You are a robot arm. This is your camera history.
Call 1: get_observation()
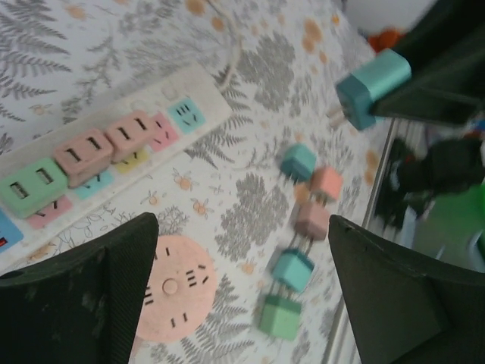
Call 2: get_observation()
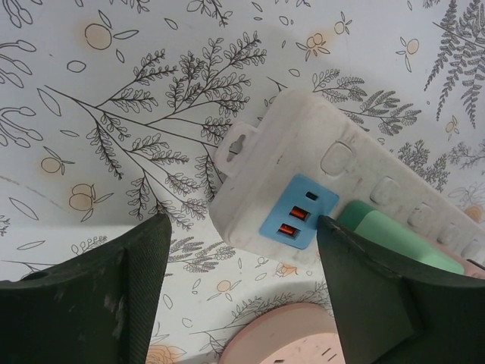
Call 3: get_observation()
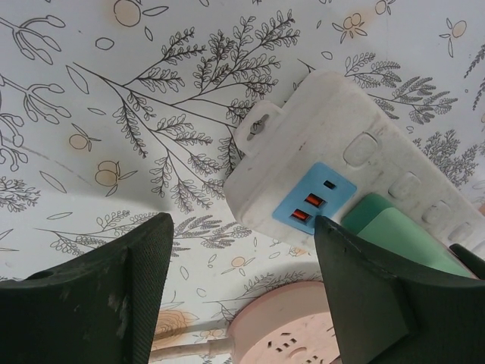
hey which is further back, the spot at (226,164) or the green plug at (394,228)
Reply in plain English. The spot at (226,164) is further.
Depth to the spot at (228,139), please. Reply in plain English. I'd estimate 6 in.
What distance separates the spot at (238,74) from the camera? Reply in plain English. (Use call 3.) Around 5 in.
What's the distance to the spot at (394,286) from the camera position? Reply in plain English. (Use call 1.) Around 3 in.
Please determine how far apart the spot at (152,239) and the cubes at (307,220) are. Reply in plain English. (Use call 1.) Close to 12 in.
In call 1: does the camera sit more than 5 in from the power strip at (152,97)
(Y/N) Y
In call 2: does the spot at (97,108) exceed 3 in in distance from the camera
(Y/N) Y
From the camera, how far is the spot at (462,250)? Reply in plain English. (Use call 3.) Somewhere near 6 in.
